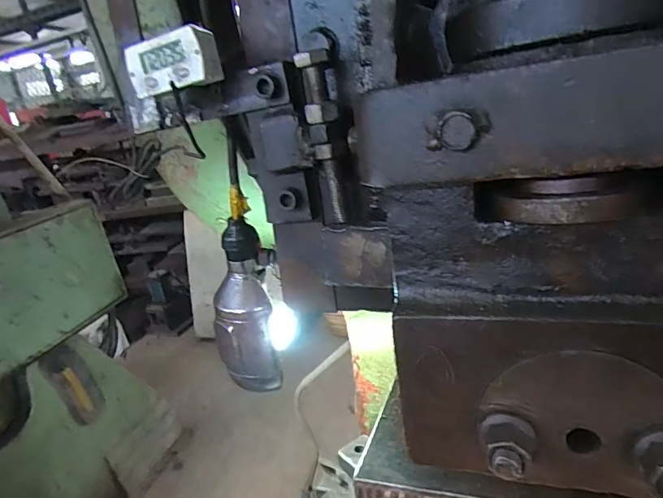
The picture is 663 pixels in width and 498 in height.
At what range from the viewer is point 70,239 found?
1.55 m

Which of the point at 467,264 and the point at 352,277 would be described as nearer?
the point at 467,264

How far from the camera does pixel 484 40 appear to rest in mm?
258

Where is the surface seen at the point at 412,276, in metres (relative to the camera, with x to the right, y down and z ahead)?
(0.050, 0.017, 0.293)

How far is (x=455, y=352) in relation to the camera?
0.28 metres

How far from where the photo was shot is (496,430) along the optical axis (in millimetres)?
277

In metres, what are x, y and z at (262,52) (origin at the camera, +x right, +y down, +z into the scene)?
(-0.055, -0.158, 0.384)

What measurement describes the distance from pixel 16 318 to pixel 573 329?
5.106 ft

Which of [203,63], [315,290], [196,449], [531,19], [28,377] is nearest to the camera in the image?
[531,19]

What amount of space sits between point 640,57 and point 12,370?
66.74 inches

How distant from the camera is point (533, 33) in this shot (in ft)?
0.77

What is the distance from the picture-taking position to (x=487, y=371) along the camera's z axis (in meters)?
0.28

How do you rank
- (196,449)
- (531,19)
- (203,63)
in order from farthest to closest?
(196,449) > (203,63) > (531,19)

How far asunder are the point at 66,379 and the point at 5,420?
8.28 inches

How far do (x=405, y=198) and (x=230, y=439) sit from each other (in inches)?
89.24

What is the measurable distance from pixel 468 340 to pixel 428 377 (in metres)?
0.03

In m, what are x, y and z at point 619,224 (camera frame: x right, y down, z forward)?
(0.147, -0.012, 0.243)

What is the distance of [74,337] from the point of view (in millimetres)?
1662

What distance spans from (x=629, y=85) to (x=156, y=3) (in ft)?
1.47

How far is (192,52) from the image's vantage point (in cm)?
33.8

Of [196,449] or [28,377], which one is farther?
[196,449]

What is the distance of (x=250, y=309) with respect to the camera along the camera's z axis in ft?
1.60

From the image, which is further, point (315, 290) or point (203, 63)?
point (315, 290)
